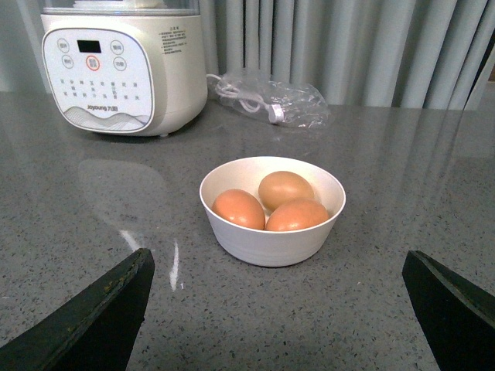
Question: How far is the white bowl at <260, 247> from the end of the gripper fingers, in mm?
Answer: 119 mm

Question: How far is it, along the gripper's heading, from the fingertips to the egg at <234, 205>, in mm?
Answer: 127 mm

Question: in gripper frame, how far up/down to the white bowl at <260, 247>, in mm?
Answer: down: 75 mm

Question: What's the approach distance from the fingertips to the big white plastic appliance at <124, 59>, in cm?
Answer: 32.5 cm

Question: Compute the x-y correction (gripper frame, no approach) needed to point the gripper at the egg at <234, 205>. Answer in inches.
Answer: left: 0.7 in, then down: 2.4 in

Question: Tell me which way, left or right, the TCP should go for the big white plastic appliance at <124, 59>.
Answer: left

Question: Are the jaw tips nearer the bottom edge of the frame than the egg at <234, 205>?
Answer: yes

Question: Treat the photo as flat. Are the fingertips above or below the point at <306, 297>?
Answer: above

